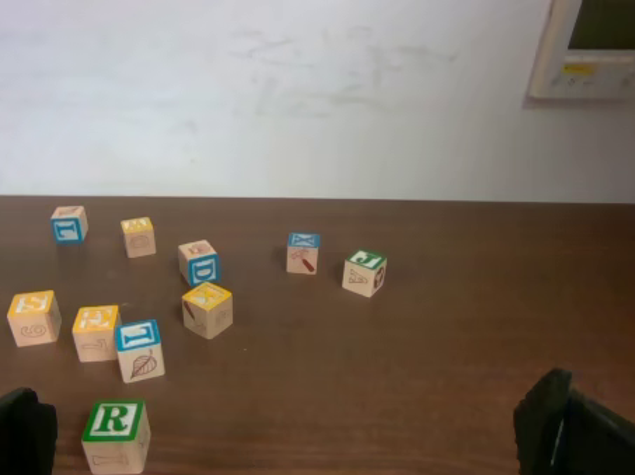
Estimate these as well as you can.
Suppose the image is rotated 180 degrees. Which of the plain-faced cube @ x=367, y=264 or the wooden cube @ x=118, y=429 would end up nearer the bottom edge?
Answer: the plain-faced cube
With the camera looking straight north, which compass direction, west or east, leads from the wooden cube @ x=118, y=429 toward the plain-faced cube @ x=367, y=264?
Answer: east
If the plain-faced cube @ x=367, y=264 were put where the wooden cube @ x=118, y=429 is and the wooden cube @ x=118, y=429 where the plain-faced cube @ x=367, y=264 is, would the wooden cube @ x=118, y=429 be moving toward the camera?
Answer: no
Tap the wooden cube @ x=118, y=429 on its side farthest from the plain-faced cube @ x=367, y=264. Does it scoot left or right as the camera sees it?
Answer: right
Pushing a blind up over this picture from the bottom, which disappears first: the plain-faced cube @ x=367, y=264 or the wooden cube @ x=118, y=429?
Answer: the wooden cube
